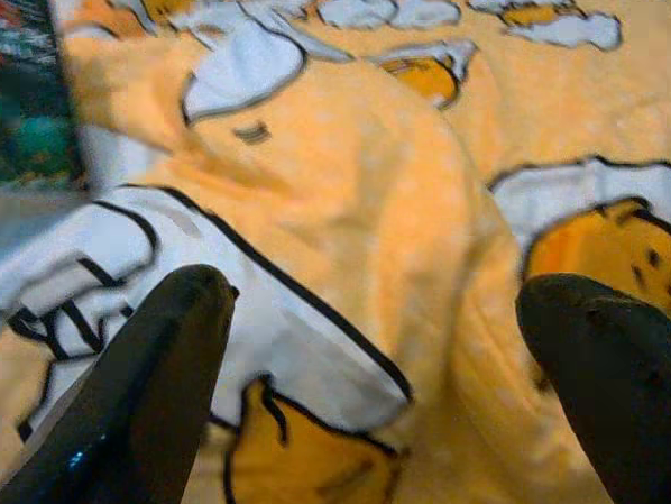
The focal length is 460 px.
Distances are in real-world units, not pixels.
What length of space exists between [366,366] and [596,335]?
174mm

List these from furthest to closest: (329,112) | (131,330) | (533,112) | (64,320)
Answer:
1. (533,112)
2. (329,112)
3. (64,320)
4. (131,330)

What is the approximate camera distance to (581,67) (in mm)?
425

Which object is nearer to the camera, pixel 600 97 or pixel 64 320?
pixel 64 320

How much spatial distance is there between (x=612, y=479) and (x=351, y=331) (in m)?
0.172

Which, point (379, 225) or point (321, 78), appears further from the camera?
point (321, 78)

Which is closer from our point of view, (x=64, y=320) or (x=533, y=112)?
(x=64, y=320)

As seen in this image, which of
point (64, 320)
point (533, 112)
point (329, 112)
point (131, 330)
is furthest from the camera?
point (533, 112)

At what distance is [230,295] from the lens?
104 millimetres

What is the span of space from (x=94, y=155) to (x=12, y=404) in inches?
7.75

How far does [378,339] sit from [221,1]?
22.93 inches

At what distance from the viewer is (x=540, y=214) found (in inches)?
12.00

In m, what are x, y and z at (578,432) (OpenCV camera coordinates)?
(0.045, 0.034, 0.084)

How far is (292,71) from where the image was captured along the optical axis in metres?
0.330

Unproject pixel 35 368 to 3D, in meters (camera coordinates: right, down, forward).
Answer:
(-0.156, 0.061, 0.239)

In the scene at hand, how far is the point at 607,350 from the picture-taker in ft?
0.240

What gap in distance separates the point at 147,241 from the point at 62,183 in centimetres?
7.7

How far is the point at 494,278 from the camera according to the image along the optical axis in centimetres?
25.5

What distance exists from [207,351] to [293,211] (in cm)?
19.0

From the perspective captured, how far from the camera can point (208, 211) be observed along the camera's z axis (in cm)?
28.3

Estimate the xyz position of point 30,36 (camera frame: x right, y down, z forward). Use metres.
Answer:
(-0.203, -0.144, 0.305)

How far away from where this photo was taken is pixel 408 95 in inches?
12.54

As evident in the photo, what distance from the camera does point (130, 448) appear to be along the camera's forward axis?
5.8cm
